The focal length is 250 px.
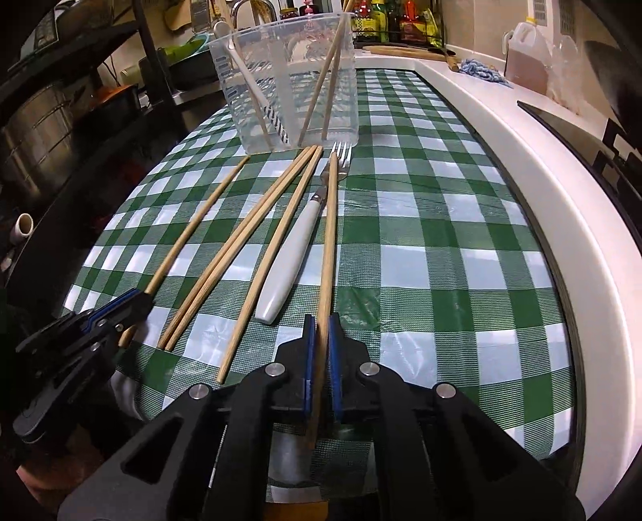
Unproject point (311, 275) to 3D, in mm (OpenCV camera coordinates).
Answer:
(-6, 8, 156)

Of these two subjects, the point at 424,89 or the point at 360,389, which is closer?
the point at 360,389

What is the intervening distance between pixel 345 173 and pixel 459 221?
0.358ft

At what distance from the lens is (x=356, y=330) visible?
0.427 ft

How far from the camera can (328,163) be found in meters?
0.230

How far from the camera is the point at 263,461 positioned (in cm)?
4.6

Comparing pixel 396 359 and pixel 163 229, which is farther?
pixel 163 229

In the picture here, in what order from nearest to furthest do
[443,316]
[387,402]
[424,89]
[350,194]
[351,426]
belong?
[387,402] → [351,426] → [443,316] → [350,194] → [424,89]

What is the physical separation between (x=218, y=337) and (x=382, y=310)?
99mm

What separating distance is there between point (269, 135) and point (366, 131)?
119 mm

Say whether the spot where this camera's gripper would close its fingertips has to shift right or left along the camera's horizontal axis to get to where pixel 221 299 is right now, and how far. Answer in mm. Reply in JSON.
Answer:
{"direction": "left", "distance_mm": 66}

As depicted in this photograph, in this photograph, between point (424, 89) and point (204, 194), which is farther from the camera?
point (424, 89)

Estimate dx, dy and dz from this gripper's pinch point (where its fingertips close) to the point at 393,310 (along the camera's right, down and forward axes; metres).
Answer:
(0.040, -0.009, 0.004)

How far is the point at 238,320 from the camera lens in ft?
0.454

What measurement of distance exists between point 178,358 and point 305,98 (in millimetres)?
254

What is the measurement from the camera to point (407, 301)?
136mm

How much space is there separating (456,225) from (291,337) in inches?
5.56

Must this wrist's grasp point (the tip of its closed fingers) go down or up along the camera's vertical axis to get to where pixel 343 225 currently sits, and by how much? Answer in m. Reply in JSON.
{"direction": "up", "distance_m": 0.064}

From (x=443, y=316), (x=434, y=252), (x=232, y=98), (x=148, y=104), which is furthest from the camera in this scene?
(x=148, y=104)

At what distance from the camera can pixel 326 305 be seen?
0.444ft

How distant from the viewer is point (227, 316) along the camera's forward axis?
0.473 ft

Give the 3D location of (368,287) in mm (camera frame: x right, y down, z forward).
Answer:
(29, 15, 145)

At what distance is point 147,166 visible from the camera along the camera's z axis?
2.313 feet

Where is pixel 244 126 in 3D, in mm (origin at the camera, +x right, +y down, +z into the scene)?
(-90, -159, 248)

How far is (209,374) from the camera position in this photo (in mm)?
121

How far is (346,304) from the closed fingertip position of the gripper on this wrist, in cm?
2.2

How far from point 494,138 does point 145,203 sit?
41.9 centimetres
